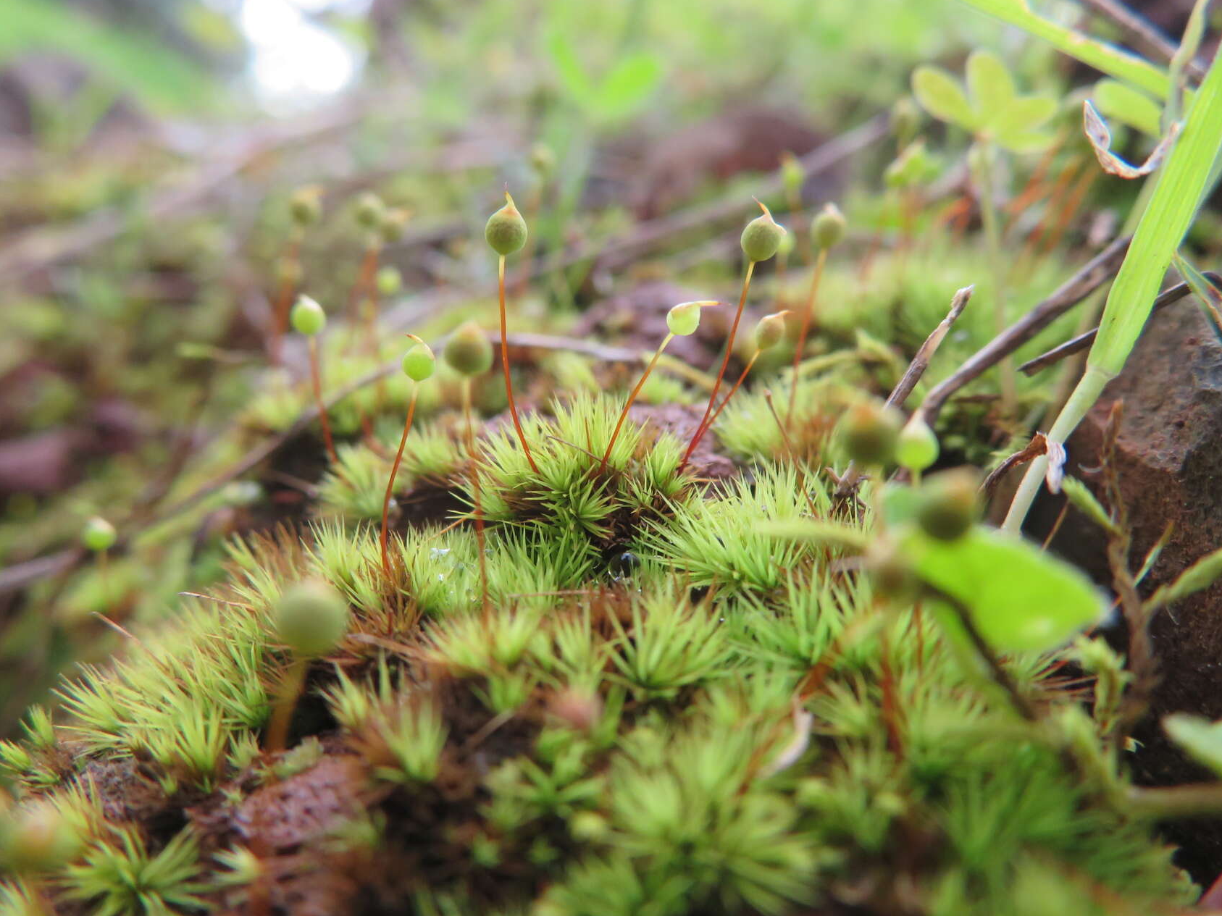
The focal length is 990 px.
the small green seedling seen at column 989, row 133 estimated length: 0.7 in
the broad green leaf seen at column 1173, row 198 to the thin brown branch seen at column 1026, row 326 straight line: 0.3 in
distance between the small green seedling seen at column 989, row 133 and the thin brown stalk seen at column 476, row 490: 1.4 in
